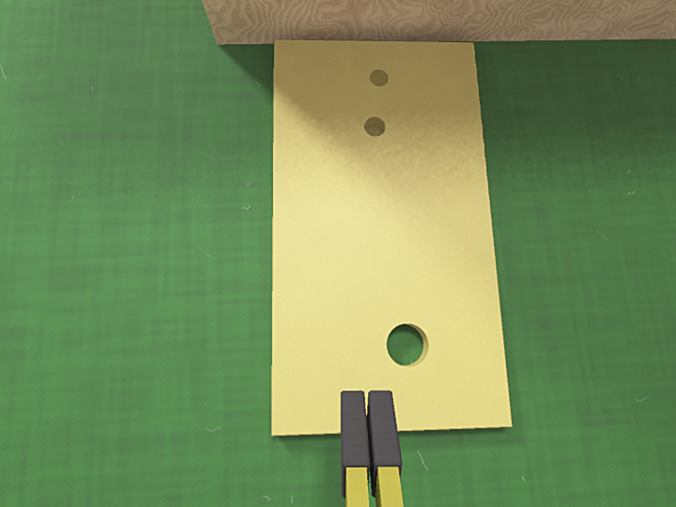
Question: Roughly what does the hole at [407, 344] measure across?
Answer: 0.02 m

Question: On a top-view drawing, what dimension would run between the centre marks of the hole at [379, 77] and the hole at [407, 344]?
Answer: 0.13 m

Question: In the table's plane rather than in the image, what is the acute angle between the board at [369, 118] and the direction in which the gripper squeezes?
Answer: 89°

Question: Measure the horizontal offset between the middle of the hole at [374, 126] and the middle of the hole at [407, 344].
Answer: 0.11 m

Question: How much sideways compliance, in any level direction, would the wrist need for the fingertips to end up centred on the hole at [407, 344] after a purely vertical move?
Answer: 0.03 m

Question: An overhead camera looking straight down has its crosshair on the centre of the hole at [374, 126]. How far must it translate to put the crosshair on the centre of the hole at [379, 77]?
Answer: 0.03 m

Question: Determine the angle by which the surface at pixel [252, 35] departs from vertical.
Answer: 0°

